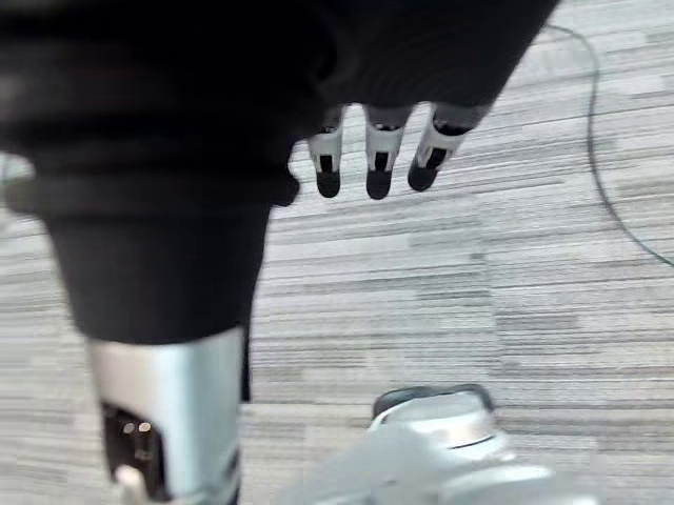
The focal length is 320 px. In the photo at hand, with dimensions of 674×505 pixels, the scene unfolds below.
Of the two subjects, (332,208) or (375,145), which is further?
(332,208)

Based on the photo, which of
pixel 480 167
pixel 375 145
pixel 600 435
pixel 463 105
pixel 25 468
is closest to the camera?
pixel 463 105

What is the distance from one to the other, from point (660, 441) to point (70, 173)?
70.3cm

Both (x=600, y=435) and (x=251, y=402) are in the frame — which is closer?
(x=600, y=435)

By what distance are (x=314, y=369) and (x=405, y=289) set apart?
0.762 ft

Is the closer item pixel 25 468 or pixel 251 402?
pixel 251 402

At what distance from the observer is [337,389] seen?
0.584 m

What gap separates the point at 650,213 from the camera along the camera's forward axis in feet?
1.679

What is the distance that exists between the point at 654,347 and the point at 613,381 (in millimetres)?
80

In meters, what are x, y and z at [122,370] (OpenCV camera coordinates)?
(-0.059, 0.030, 0.090)

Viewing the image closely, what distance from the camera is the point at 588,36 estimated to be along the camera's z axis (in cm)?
61.2

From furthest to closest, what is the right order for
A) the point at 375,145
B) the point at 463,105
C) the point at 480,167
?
the point at 480,167 → the point at 375,145 → the point at 463,105

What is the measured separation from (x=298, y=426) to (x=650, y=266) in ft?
2.130

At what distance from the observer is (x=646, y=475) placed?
43.1cm

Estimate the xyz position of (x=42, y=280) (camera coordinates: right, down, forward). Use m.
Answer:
(-0.800, 0.039, 0.870)

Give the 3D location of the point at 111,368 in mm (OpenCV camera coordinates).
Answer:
(-63, 30, 90)

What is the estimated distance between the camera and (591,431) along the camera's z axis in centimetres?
46.4

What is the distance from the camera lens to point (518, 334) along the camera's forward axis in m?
0.525

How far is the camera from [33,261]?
900 millimetres

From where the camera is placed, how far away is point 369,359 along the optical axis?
0.583 meters

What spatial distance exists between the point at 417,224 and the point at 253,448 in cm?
53.6

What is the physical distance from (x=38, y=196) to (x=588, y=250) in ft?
2.221

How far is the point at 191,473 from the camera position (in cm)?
9.8
